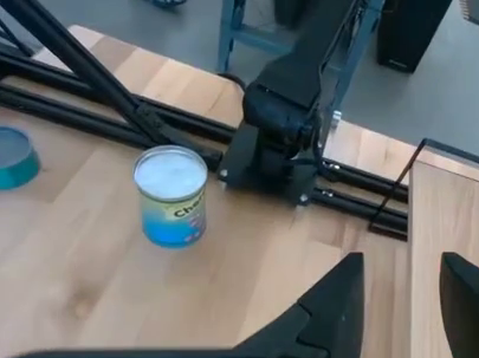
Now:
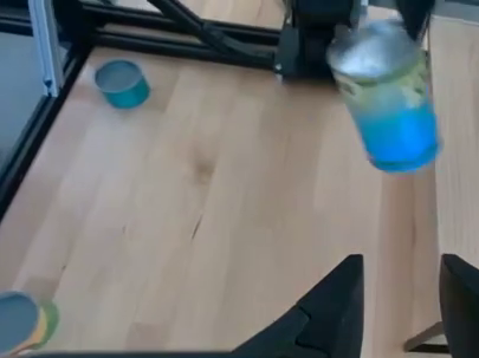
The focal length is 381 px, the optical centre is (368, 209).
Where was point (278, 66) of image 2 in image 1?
[224, 172]
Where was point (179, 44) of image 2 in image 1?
[101, 120]
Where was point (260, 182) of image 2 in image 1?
[163, 325]
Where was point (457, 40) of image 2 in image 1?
[442, 192]
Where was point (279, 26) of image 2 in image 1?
[235, 124]
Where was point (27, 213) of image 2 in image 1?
out of view
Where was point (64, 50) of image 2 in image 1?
out of view
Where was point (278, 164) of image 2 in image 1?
[195, 301]
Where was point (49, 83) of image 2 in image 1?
out of view
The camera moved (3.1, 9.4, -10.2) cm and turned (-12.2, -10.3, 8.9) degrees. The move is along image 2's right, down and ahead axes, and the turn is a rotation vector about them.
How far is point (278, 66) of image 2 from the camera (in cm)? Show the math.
Same point in image 1: (224, 172)
Lens distortion: small
With the camera's turn undone = (224, 172) rotated by (12.2, 10.3, -8.9) degrees = (284, 109)
Disparity in y = 109 - 66 = 43 px
Pixels from centre = 109 - 209 = -100 px
Depth = (focal length * move down - pixels from centre * move ahead) / disparity = (381 * 9.4 - (-100) * (-10.2)) / 43 = (3581.4 - 1020) / 43 = 2561.4 / 43 = 59.6 cm
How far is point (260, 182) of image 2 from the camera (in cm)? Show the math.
Same point in image 1: (163, 325)
Lens distortion: small
With the camera's turn undone = (163, 325) rotated by (12.2, 10.3, -8.9) degrees = (263, 257)
Disparity in y = 257 - 182 = 75 px
Pixels from centre = 257 - 209 = 48 px
Depth = (focal length * move down - pixels from centre * move ahead) / disparity = (381 * 9.4 - 48 * (-10.2)) / 75 = (3581.4 - (-489.6)) / 75 = 4071 / 75 = 54.3 cm
